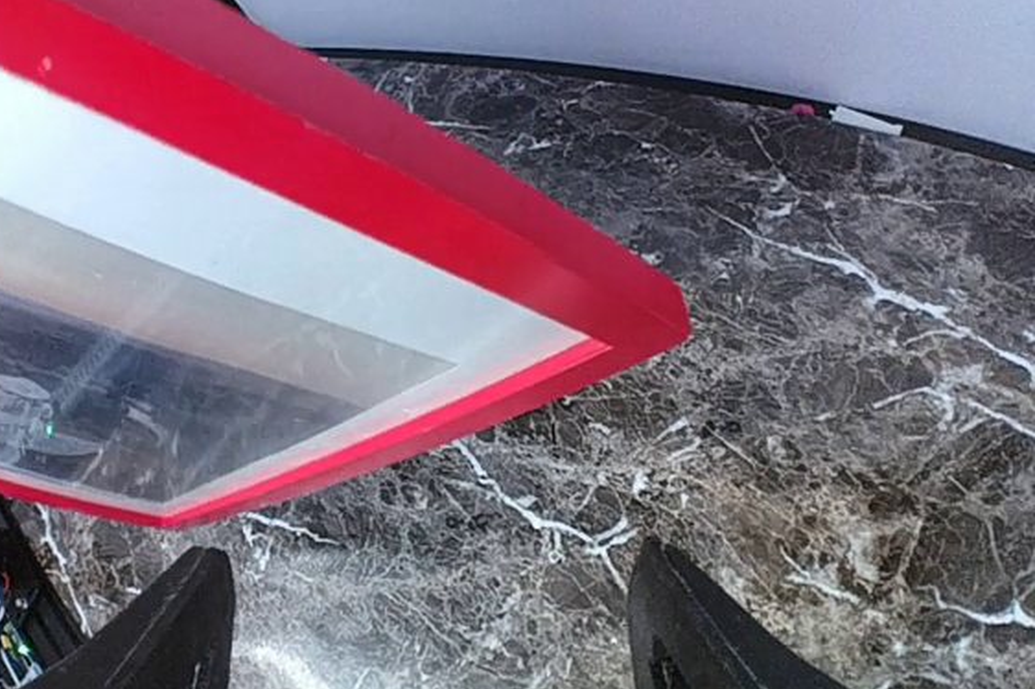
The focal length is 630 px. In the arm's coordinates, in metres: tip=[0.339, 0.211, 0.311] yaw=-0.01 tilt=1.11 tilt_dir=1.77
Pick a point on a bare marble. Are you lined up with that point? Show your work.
Bare marble: pixel (833, 446)
Where the gripper would land if it went straight down: (632, 621)
Gap right in the image ≈ 0.139 m
Gap up in the image ≈ 0.081 m
Image right, in the arm's axes = (cos(yaw), sin(yaw)) = (cos(-0.01), sin(-0.01)) = (1.000, -0.010)
Image up, in the arm's axes = (-sin(yaw), cos(yaw)) = (0.010, 1.000)
Move = gap right × image right + gap up × image up = 0.139 × (1.000, -0.010) + 0.081 × (0.010, 1.000) = (0.140, 0.080) m
Goal = tip + move = (0.339, 0.211) + (0.140, 0.080) = (0.479, 0.291) m
Length of the move = √(0.140² + 0.080²) = 0.161 m
Lined up (within 0.02 m)? 0.161 ≥ 0.02, so no
